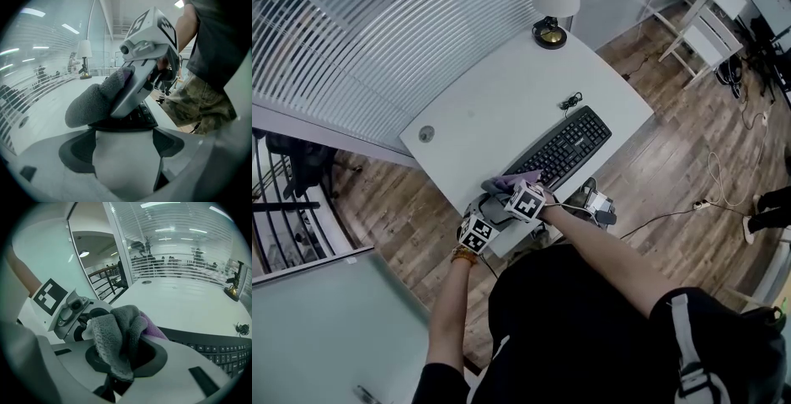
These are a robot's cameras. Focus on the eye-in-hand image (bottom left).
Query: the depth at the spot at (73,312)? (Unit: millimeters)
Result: 91 mm
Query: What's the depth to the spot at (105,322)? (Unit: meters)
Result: 0.071 m
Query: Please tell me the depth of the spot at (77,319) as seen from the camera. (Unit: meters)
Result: 0.101 m
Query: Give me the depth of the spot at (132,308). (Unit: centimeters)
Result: 10.1 cm
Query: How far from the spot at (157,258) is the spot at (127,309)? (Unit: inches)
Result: 18.0 in
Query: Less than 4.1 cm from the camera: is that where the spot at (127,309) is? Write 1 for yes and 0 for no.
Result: 0
